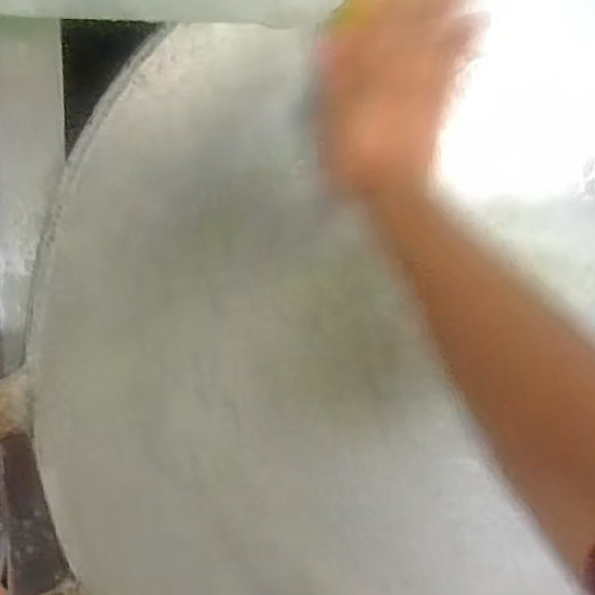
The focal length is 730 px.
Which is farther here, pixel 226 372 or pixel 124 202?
pixel 226 372

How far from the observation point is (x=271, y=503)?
0.491 metres

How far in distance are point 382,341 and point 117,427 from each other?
0.235 meters

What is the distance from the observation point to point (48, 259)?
374mm

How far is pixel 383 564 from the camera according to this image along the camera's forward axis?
1.676ft

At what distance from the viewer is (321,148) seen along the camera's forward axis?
0.543 meters

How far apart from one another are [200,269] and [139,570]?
203mm

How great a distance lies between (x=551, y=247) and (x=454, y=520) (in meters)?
0.225

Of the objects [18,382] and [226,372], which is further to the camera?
[226,372]

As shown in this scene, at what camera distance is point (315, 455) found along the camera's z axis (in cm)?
52.6

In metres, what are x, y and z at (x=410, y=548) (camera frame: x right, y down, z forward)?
(0.078, 0.180, 0.523)

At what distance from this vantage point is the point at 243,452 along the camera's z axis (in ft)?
1.624

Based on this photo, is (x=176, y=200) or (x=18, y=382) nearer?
(x=18, y=382)

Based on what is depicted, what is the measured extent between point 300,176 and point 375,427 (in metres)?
0.194

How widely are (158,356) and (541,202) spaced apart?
32.7cm

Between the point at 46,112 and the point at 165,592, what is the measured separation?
27.5cm

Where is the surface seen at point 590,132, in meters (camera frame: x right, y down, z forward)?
(0.210, -0.118, 0.582)

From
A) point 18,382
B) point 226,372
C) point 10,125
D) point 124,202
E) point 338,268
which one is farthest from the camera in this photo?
point 338,268

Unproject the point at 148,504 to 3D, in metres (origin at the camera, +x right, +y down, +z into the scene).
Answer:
(-0.088, 0.122, 0.411)

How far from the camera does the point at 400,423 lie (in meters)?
0.560

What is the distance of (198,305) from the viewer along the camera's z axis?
0.491 meters

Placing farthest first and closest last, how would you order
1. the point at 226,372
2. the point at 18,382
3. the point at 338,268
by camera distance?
1. the point at 338,268
2. the point at 226,372
3. the point at 18,382

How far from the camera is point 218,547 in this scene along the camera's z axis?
0.444 metres
